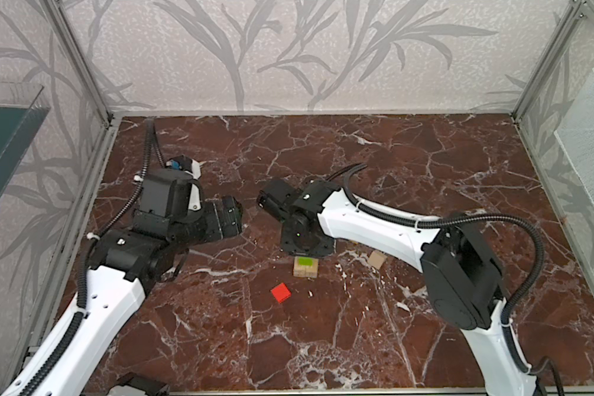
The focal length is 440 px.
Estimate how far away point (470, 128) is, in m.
1.217
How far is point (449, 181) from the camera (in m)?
1.101
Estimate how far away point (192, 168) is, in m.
0.726
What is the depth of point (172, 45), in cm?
110.4
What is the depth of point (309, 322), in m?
0.871
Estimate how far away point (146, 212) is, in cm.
58.2
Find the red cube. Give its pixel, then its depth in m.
(281, 291), 0.904 m
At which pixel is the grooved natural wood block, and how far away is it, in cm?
(302, 266), 91.3 cm
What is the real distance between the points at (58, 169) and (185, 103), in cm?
37.6
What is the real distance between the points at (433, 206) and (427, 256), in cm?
55.2
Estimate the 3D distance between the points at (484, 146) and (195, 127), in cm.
79.6
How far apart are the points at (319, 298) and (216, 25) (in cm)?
68.2
